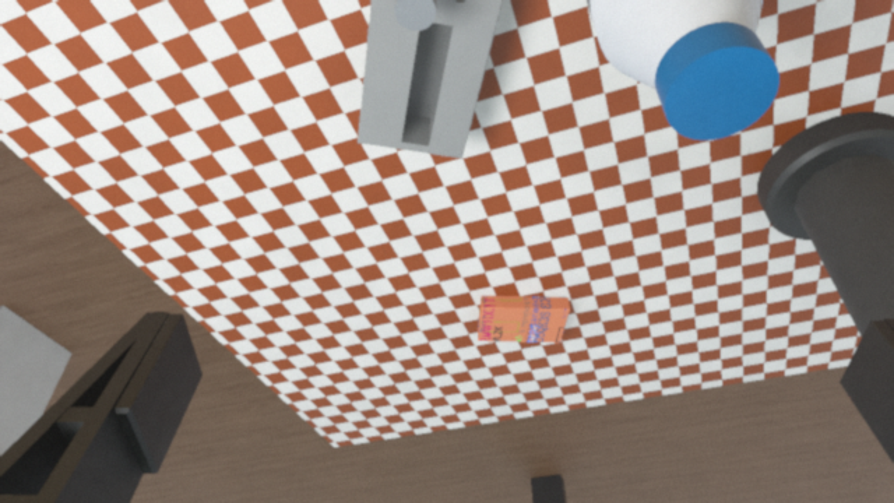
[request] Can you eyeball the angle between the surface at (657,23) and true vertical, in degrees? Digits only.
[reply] 23
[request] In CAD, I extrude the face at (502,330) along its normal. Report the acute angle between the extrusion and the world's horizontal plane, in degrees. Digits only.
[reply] 90
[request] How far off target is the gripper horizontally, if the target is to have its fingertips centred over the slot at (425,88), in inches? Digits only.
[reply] 4
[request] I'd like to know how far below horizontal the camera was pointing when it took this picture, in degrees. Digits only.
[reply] 42
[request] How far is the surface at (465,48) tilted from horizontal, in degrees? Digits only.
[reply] 0
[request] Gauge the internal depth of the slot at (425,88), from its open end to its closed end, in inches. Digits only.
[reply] 1
